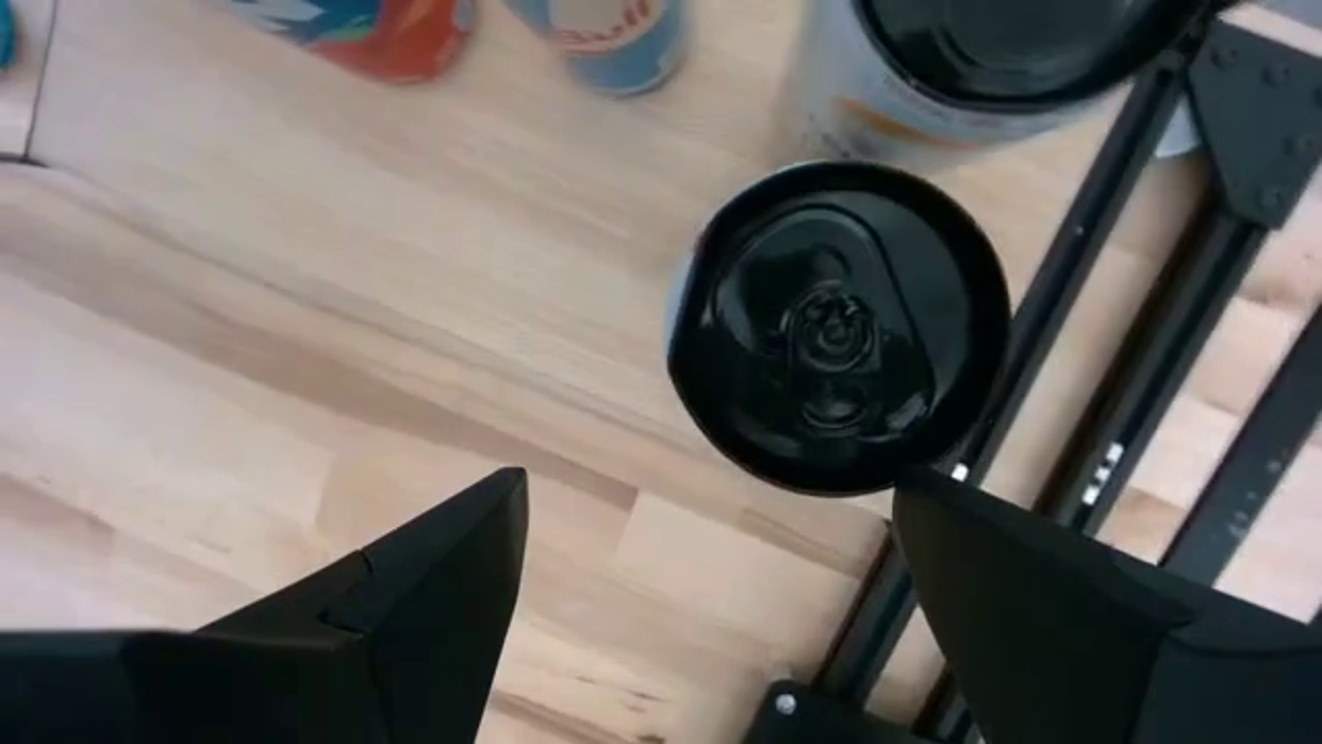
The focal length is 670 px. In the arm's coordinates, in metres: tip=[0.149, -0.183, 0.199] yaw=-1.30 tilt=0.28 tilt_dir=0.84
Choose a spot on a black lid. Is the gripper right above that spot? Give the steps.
Black lid: pixel (994, 52)
Spot straight below the gripper: (747, 361)
Offset right in the image ~ 0.041 m
Offset up in the image ~ 0.069 m
Image right, in the arm's axes = (cos(yaw), sin(yaw)) = (cos(-1.30), sin(-1.30)) = (0.267, -0.964)
Image up, in the arm's axes = (-sin(yaw), cos(yaw)) = (0.964, 0.267)
Move = offset right * image right + offset up * image up = 0.041 * (0.267, -0.964) + 0.069 * (0.964, 0.267) = (0.077, -0.021) m
Target = tip + move = (0.149, -0.183) + (0.077, -0.021) = (0.226, -0.204) m
Length of the move = sqrt(0.077**2 + (-0.021)**2) = 0.080 m
Lined up (within 0.02 m)? 0.080 >= 0.02, so no
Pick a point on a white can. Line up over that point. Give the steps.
White can: pixel (856, 106)
Spot straight below the gripper: (747, 361)
Offset right in the image ~ 0.022 m
Offset up in the image ~ 0.065 m
Image right, in the arm's axes = (cos(yaw), sin(yaw)) = (cos(-1.30), sin(-1.30)) = (0.267, -0.964)
Image up, in the arm's axes = (-sin(yaw), cos(yaw)) = (0.964, 0.267)
Move = offset right * image right + offset up * image up = 0.022 * (0.267, -0.964) + 0.065 * (0.964, 0.267) = (0.069, -0.004) m
Target = tip + move = (0.149, -0.183) + (0.069, -0.004) = (0.218, -0.187) m
Length of the move = sqrt(0.069**2 + (-0.004)**2) = 0.069 m
Lined up before the move (within 0.02 m)? 0.069 >= 0.02, so no
